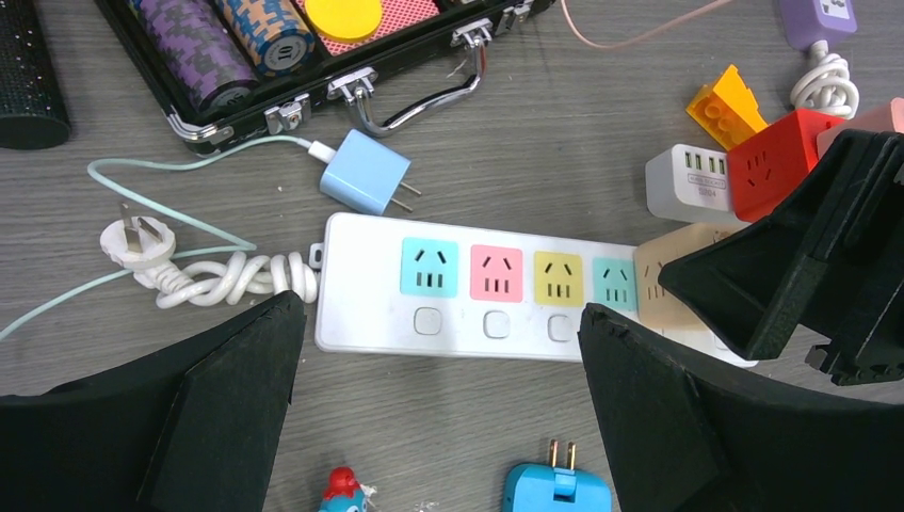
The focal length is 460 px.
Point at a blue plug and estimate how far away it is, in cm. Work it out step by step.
Location: (544, 488)
Edge pixels: (507, 476), (596, 476)
Apparent span = 596 - 507 = 89 px
True span ≈ 5.7 cm
Distance from the camera = focal length * true span / apparent span = 460 * 5.7 / 89 = 29.5 cm
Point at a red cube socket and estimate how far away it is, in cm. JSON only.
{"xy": [773, 159], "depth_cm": 31.1}
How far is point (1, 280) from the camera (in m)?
0.240
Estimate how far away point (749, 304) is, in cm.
21.4
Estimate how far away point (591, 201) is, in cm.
34.8
